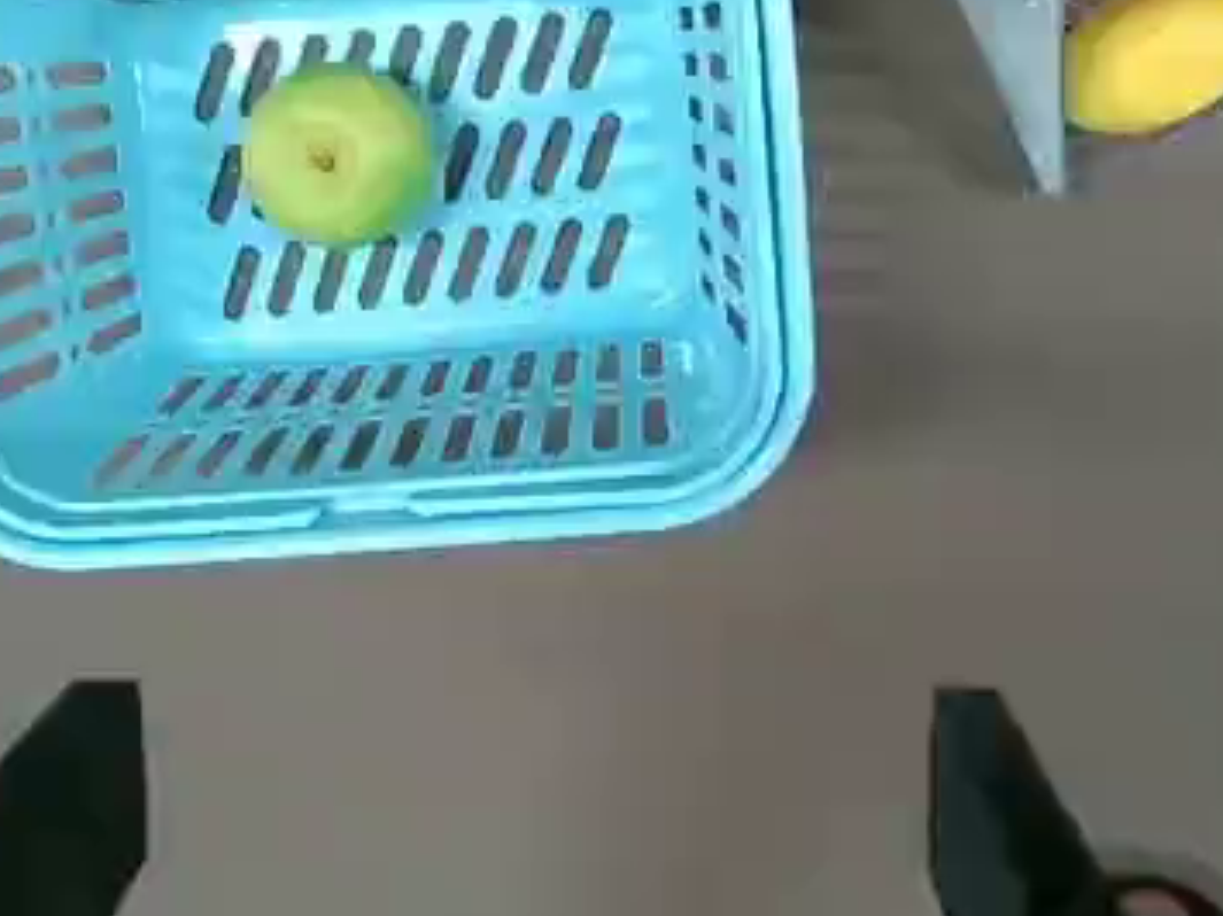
Query: Do you know how wide the green apple at (342, 156) is (cm)?
Result: 7.7
